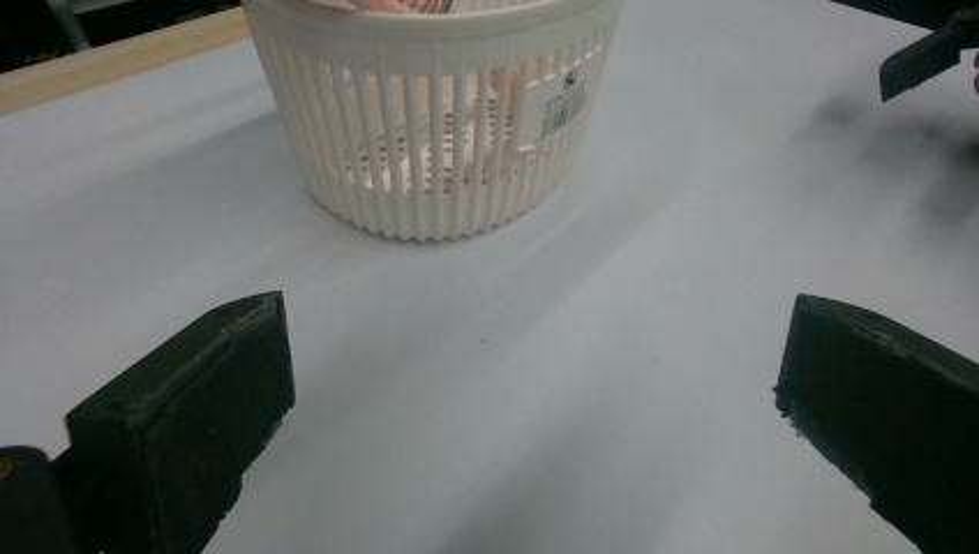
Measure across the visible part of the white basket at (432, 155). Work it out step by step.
Real size ≈ 12.5 cm
Edge pixels: (285, 120), (585, 120)
Size in pixels = 585 − 285 = 300 px
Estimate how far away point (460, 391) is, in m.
0.184
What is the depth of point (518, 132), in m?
0.190
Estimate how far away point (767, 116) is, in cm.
31.9
